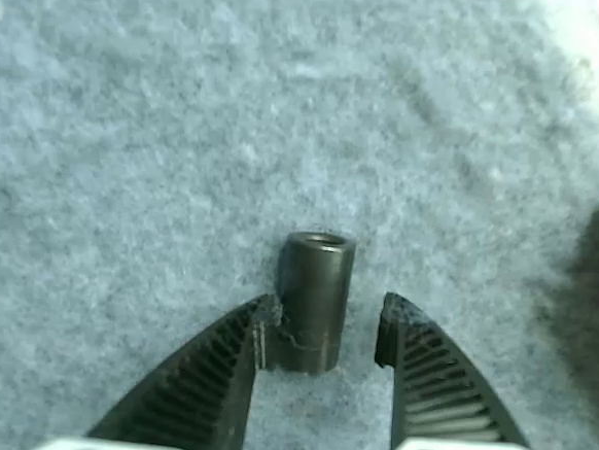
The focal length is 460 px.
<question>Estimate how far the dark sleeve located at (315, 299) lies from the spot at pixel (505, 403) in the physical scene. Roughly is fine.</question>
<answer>Straight line: 7 centimetres.</answer>
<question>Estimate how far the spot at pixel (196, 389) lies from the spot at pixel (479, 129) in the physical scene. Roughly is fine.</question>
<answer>Straight line: 9 centimetres.</answer>
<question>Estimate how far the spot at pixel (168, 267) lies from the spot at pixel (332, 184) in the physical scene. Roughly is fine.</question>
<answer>Straight line: 5 centimetres.</answer>
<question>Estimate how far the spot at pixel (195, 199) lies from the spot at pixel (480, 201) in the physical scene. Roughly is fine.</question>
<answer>Straight line: 8 centimetres.</answer>
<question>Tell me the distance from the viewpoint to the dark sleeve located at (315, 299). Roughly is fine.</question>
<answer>Its depth is about 11 centimetres.</answer>
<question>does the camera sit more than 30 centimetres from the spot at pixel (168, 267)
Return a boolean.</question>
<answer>False</answer>
